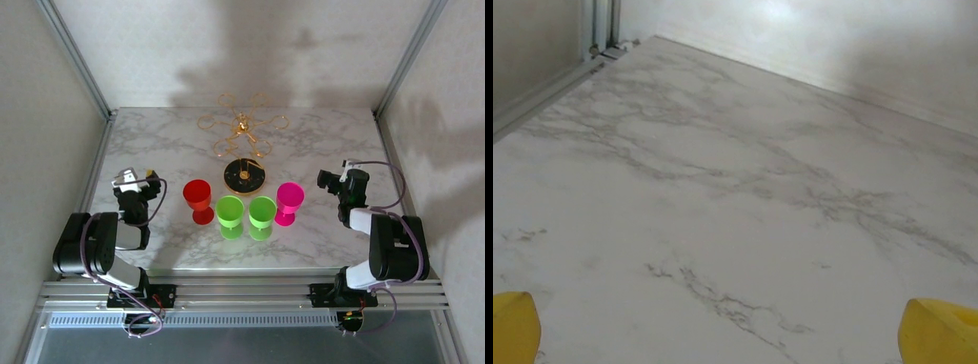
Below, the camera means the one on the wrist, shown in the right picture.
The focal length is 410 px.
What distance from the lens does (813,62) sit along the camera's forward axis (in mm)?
476

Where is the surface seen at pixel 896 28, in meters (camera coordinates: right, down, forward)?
(0.166, -0.159, 0.434)

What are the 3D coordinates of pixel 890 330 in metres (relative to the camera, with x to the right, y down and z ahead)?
(0.088, 0.085, 0.236)

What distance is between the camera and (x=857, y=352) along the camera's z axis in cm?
22.0

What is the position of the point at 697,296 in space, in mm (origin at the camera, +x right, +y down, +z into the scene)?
(-21, 63, 224)

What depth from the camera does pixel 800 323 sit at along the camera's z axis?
0.742ft

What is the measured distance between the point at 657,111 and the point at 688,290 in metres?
0.190

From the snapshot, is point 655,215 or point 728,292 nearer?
point 728,292

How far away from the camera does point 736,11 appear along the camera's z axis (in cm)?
46.7

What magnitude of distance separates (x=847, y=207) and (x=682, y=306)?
160 mm

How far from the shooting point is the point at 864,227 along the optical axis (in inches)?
11.94

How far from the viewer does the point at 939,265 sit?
0.952 feet

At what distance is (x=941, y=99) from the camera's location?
1.520 feet

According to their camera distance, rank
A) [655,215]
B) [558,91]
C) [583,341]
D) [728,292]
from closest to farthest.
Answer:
1. [583,341]
2. [728,292]
3. [655,215]
4. [558,91]

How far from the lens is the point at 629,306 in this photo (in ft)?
0.687

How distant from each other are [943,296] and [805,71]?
0.300 metres

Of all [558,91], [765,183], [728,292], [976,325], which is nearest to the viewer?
[976,325]

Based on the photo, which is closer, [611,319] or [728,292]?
[611,319]

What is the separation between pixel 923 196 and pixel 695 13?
0.318 metres

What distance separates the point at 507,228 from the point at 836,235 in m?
0.210

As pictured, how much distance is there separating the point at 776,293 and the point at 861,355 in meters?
0.055

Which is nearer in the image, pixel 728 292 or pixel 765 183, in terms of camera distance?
pixel 728 292

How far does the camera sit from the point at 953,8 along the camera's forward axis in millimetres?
412
